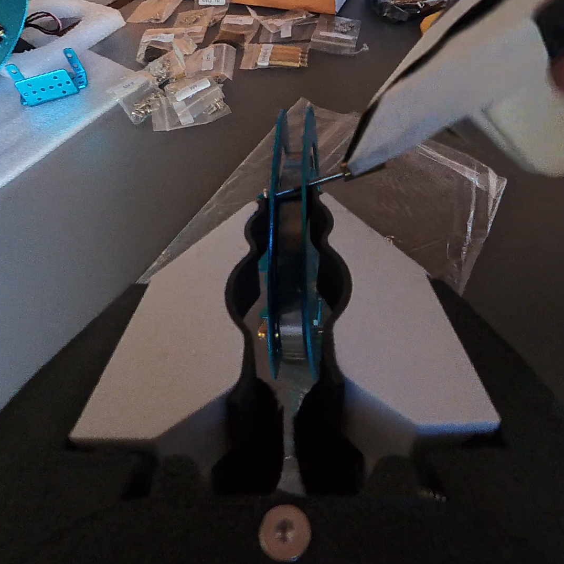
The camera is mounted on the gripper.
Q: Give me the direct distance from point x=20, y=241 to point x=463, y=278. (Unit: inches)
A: My estimate is 11.4 in.
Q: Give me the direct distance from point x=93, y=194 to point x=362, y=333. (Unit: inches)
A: My estimate is 11.0 in.
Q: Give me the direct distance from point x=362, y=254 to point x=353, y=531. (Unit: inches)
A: My estimate is 2.5 in.
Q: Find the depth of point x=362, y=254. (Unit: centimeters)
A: Estimated at 10.3 cm.
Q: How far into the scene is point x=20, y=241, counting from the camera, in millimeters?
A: About 292 mm from the camera.
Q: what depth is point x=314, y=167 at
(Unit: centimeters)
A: Point x=314, y=167 sits about 17.4 cm away.
